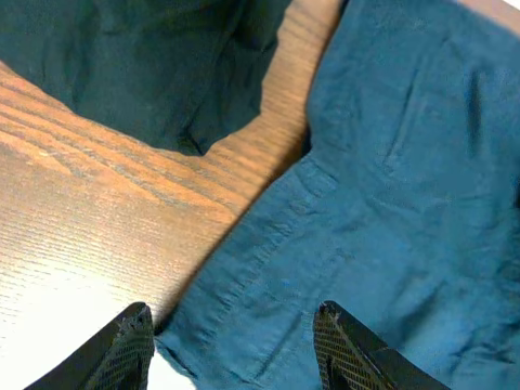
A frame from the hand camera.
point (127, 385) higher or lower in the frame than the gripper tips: Lower.
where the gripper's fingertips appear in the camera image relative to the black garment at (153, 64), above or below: Below.
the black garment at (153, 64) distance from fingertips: 22 cm.
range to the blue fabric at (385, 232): 36 cm.
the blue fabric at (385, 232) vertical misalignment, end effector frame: 12 cm down.
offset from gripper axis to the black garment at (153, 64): 6 cm left / 4 cm up.
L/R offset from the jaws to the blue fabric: 15 cm right.
